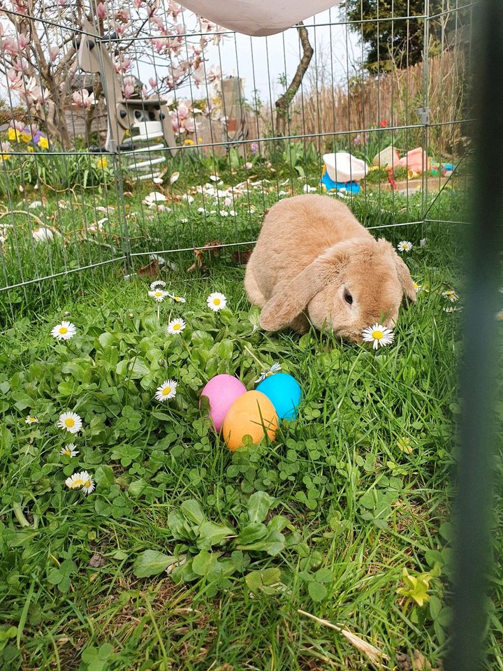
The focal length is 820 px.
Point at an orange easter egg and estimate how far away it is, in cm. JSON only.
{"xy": [249, 419], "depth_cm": 73.9}
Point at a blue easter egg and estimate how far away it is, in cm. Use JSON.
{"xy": [282, 394], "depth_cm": 77.9}
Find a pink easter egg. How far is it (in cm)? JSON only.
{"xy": [222, 396], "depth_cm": 77.8}
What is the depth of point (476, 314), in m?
0.37
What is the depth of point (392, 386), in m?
0.79
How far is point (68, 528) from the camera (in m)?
0.68
